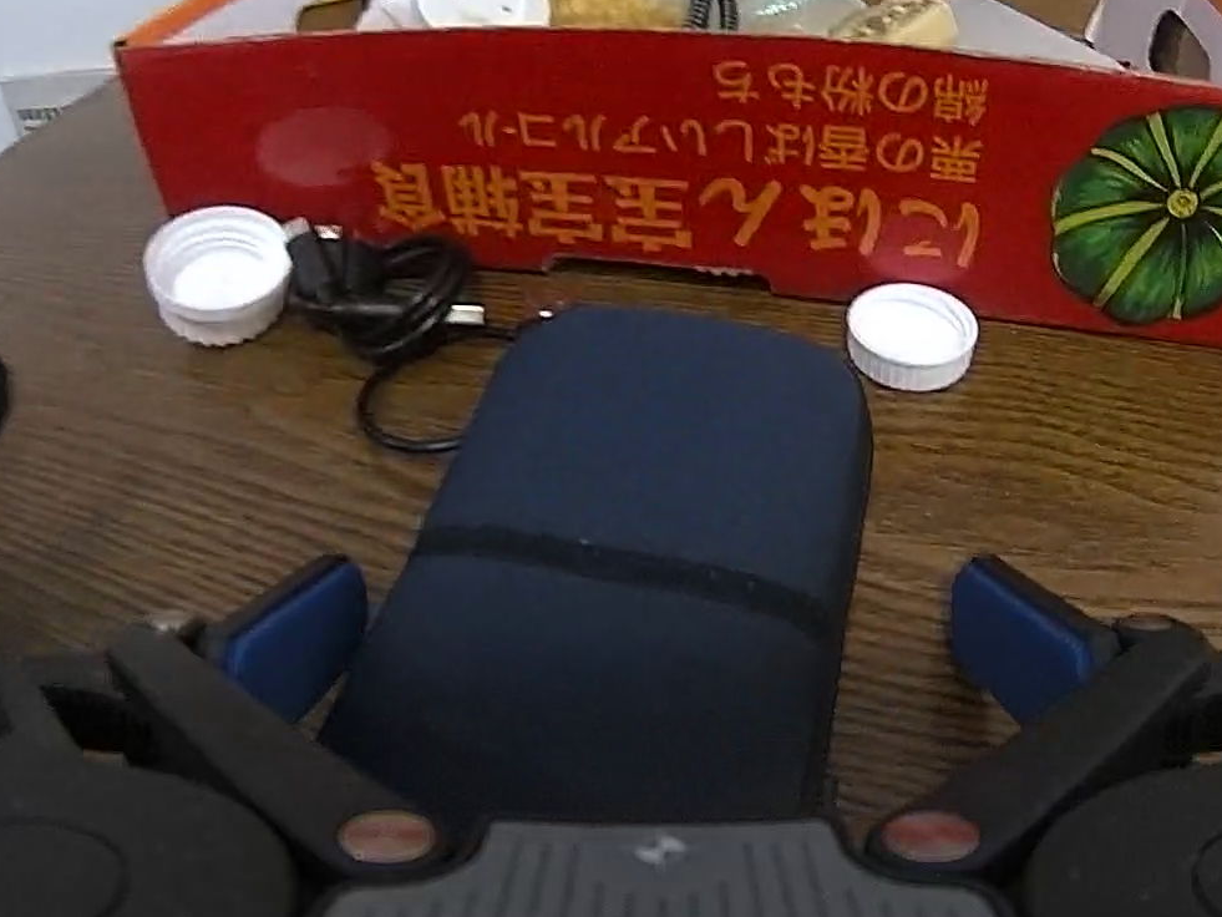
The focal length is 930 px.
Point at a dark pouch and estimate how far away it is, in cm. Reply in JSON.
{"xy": [609, 624], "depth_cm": 11.9}
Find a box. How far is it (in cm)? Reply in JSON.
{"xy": [1135, 197], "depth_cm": 18.7}
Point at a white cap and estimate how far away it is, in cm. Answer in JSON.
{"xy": [913, 338], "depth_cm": 20.2}
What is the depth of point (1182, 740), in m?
0.07
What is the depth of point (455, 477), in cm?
15.0
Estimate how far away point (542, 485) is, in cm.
14.3
